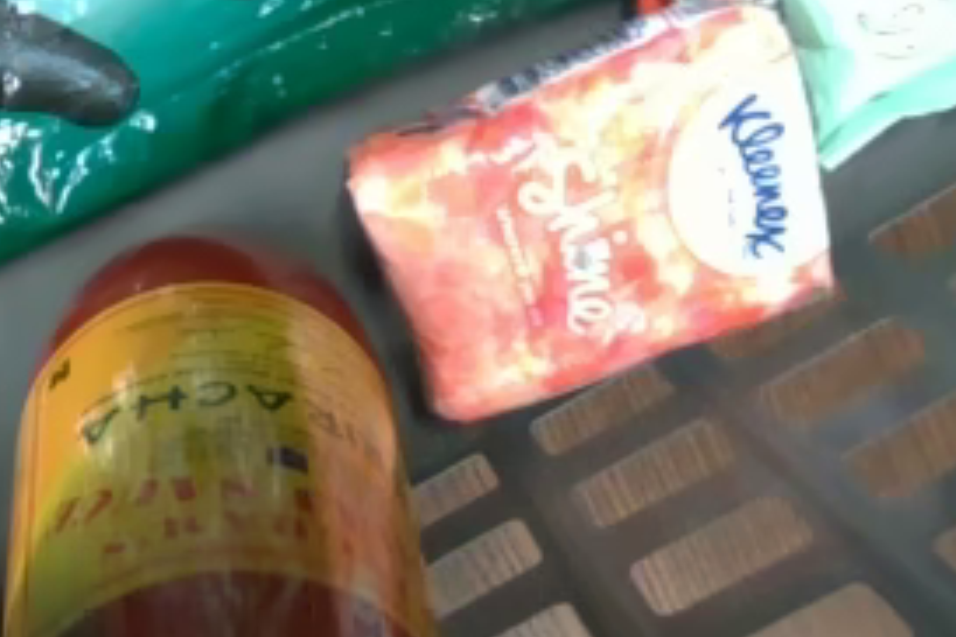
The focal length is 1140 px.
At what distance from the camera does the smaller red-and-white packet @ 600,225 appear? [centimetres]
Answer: Estimated at 20.0 centimetres.
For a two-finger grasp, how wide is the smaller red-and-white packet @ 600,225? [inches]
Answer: 2.1 inches, roughly.
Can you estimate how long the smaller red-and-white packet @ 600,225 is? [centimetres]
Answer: I'd put the smaller red-and-white packet @ 600,225 at 7.5 centimetres.
